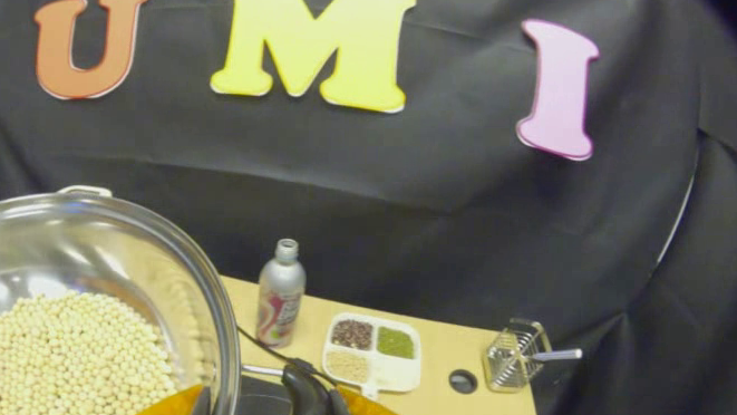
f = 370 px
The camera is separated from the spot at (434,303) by 78.2 cm.
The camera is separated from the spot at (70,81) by 51.5 cm.
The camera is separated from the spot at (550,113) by 60.0 cm.
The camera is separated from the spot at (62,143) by 56.5 cm.
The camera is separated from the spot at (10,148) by 50.9 cm.
